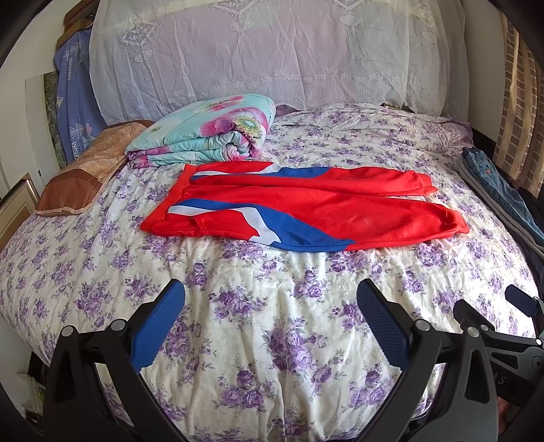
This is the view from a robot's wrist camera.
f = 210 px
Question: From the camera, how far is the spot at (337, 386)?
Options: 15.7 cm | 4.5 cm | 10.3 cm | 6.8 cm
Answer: 15.7 cm

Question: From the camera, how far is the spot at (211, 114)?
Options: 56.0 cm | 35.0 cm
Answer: 56.0 cm

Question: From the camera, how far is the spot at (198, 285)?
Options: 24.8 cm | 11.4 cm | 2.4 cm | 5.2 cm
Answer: 24.8 cm

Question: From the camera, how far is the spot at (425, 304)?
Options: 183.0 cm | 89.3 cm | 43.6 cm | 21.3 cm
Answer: 21.3 cm

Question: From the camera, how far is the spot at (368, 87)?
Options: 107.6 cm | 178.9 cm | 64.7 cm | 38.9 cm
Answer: 64.7 cm

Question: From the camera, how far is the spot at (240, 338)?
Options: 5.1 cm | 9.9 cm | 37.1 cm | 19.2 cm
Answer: 19.2 cm

